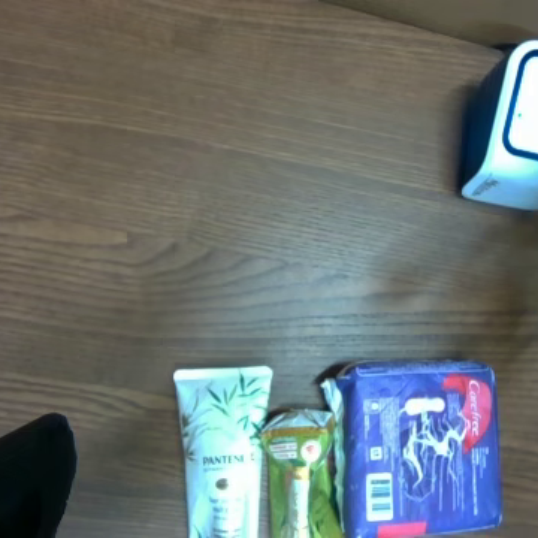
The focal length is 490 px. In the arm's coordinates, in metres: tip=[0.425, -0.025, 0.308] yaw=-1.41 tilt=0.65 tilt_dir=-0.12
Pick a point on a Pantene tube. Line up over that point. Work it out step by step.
Pantene tube: at (223, 393)
Going straight down, the gripper lands at: (239, 371)
Offset right in the image ≈ -0.012 m
Offset up in the image ≈ -0.016 m
Image right, in the arm's axes = (cos(yaw), sin(yaw)) = (cos(-1.41), sin(-1.41)) = (0.160, -0.987)
Image up, in the arm's axes = (-sin(yaw), cos(yaw)) = (0.987, 0.160)
Move = offset right × image right + offset up × image up = -0.012 × (0.160, -0.987) + (-0.016) × (0.987, 0.160) = (-0.018, 0.009) m
New position = tip + move = (0.425, -0.025) + (-0.018, 0.009) = (0.407, -0.016) m
Length of the move = √((-0.018)² + 0.009²) = 0.02012 m
Already lined up (within 0.02 m)? 0.02012 ≥ 0.02, so no
